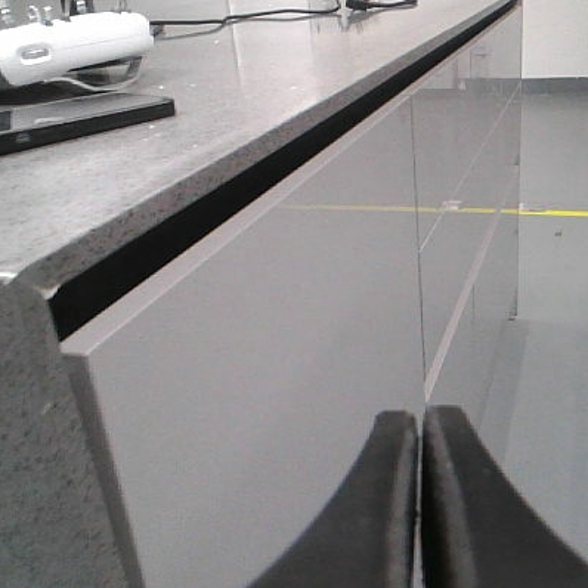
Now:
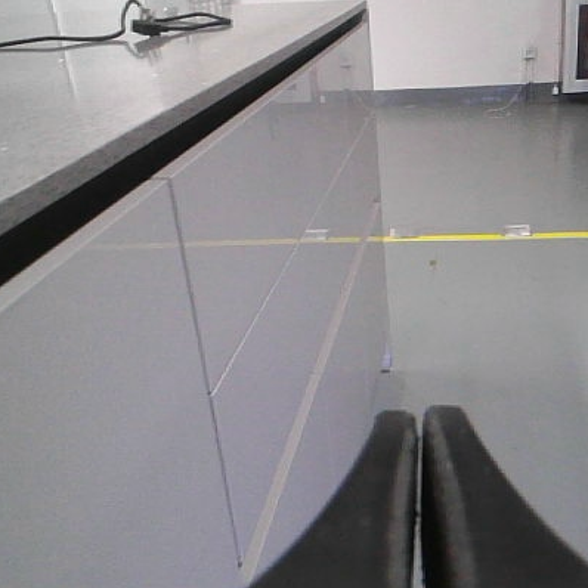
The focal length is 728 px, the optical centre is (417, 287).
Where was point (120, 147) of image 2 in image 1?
[379, 73]
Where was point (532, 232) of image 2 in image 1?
out of view
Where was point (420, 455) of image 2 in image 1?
on the gripper
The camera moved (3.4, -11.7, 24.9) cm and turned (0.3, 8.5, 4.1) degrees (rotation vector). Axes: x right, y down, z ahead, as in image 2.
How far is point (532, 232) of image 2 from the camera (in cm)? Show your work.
In image 1: out of view, so can't triangulate
Depth ≈ 268.0 cm
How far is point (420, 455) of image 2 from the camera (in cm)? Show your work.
In image 1: it moves with the camera, so can't triangulate
Depth ≈ 10.9 cm
